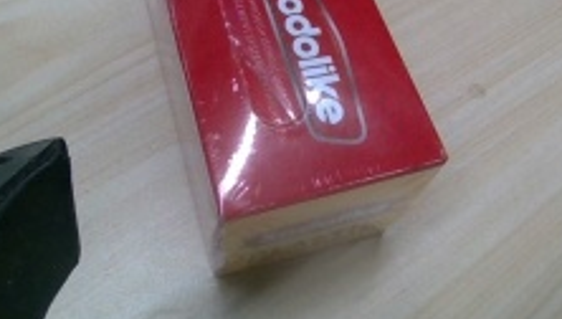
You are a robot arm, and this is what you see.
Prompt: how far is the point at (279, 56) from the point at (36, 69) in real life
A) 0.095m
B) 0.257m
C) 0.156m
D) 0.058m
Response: A) 0.095m

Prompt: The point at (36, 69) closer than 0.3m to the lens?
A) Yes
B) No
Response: A) Yes

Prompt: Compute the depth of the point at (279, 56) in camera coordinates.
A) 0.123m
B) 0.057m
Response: A) 0.123m

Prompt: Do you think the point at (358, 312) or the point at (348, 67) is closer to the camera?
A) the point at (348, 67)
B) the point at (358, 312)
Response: A) the point at (348, 67)

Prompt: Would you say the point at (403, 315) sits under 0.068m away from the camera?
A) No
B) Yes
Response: A) No

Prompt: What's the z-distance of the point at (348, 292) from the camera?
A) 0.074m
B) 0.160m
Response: B) 0.160m

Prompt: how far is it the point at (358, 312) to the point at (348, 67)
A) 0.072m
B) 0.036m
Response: A) 0.072m

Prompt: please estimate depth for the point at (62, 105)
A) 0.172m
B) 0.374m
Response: A) 0.172m

